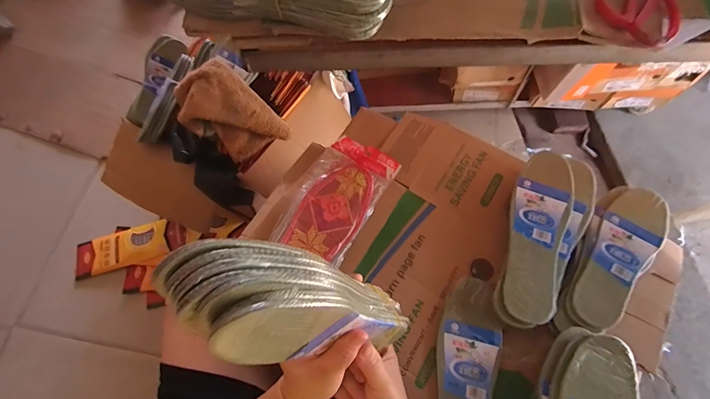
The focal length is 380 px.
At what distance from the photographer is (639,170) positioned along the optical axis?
3.745 feet

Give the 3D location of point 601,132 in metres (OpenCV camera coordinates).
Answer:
(0.781, -0.212, 1.191)

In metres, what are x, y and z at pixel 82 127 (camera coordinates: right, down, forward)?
(-0.878, -0.231, 1.210)

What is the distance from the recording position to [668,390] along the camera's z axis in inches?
36.76

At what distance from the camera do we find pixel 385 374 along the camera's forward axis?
355 millimetres

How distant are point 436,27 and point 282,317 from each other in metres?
0.284

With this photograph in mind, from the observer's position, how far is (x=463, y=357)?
46.5 centimetres

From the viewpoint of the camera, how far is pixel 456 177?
1.922ft

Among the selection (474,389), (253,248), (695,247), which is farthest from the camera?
(695,247)

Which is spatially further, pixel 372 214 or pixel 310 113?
pixel 310 113

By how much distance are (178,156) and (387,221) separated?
1.577 feet

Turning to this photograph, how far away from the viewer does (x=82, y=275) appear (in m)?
0.977

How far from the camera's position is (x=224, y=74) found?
2.325ft

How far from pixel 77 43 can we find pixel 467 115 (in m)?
1.418

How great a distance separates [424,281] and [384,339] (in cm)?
16.9

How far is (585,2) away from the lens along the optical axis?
336 mm

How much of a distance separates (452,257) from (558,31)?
0.307 m

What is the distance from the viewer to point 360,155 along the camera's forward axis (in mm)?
554

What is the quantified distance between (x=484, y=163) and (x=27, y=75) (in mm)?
1583

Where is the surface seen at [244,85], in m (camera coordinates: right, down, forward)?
(-0.215, -0.221, 0.728)

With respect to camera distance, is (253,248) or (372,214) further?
(372,214)

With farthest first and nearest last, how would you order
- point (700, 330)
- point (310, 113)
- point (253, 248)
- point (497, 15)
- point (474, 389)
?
1. point (700, 330)
2. point (310, 113)
3. point (474, 389)
4. point (497, 15)
5. point (253, 248)

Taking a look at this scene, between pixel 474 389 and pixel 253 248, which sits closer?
pixel 253 248
